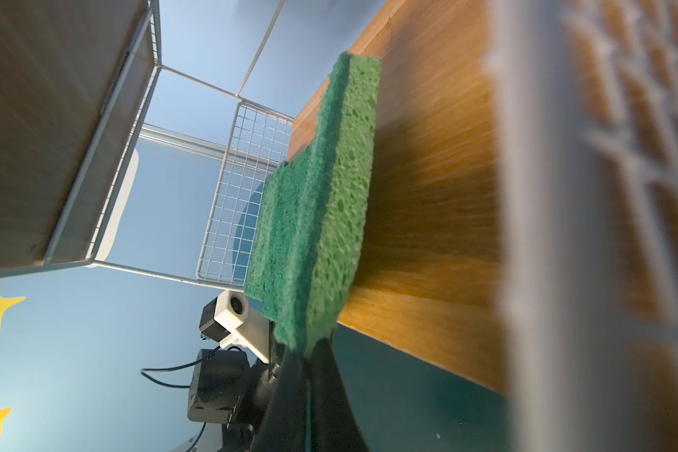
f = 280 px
Query: What's the distance to the green sponge at (311, 219) from the camera position?
A. 15.7 cm
B. 9.5 cm
C. 5.7 cm
D. 3.5 cm
Result: B
Query: Calculate the gripper-frame translation, excluding approach, that aligns the gripper with the green sponge at (311, 219).
A. 0.4 cm right / 3.7 cm up
B. 0.4 cm right / 3.7 cm down
Result: A
